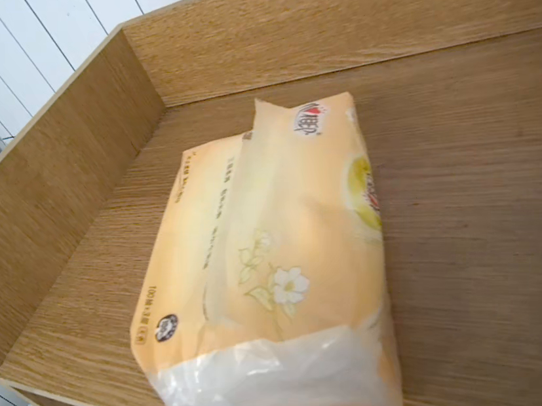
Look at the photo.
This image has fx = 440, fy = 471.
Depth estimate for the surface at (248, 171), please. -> 191 mm
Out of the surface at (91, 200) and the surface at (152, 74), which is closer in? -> the surface at (91, 200)
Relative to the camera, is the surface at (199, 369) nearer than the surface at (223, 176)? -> yes
